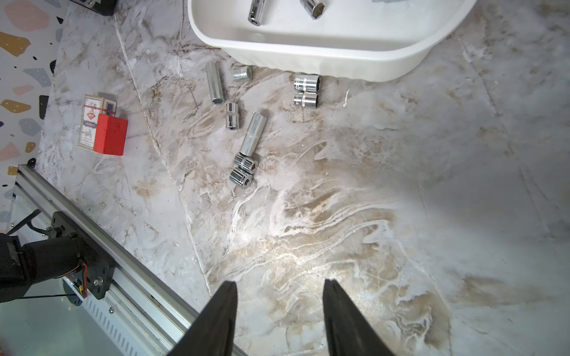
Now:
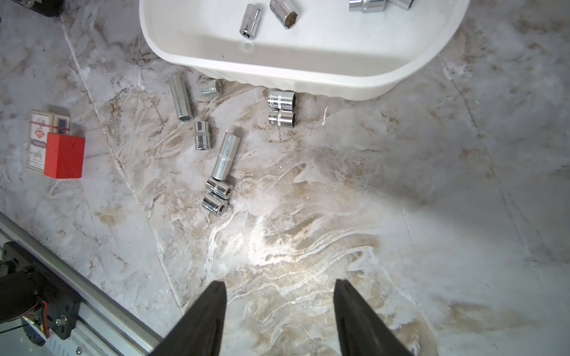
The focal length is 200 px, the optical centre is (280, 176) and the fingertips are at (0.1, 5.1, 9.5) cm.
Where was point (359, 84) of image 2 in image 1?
[379, 57]
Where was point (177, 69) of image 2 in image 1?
[212, 58]
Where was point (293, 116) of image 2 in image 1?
[316, 98]
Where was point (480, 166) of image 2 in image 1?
[498, 143]
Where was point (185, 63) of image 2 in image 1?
[224, 46]
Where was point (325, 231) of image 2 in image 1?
[343, 205]
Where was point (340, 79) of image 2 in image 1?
[362, 54]
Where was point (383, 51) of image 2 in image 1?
[404, 36]
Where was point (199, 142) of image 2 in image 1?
[230, 121]
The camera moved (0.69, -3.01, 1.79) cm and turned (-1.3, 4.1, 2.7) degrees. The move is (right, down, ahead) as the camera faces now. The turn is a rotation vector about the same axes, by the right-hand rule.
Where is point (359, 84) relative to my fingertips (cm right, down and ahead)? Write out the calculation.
Same point in image 1: (379, 57)
Lens distortion: small, but non-square pixels can throw off triangulation
Estimated depth ≈ 12.5 cm
Right of the camera ≈ 4.9 cm
Down from the camera ≈ -5.4 cm
From the fingertips = (right, down, depth) - fingertips = (4.9, -5.4, 12.5) - (0.1, 5.1, 9.5) = (4.8, -10.5, 3.0) cm
Would closing now pinch that exact spot? no
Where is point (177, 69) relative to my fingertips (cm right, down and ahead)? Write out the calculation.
Same point in image 1: (212, 58)
Lens distortion: small, but non-square pixels can throw off triangulation
Estimated depth ≈ 25.1 cm
Right of the camera ≈ -13.0 cm
Down from the camera ≈ -12.6 cm
From the fingertips = (right, down, depth) - fingertips = (-13.0, -12.6, 25.1) - (0.1, 5.1, 9.5) = (-13.1, -17.7, 15.6) cm
Would closing now pinch that exact spot? no
